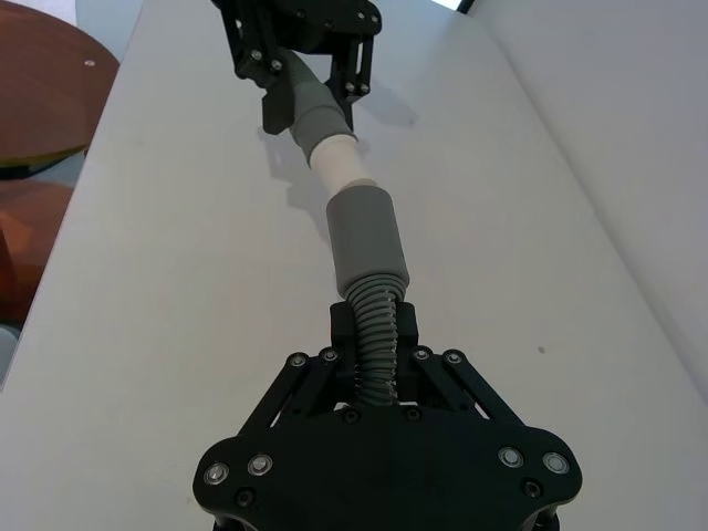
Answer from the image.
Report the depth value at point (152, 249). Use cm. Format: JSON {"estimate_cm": 27.5}
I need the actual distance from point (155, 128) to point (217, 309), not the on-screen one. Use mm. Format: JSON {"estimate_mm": 168}
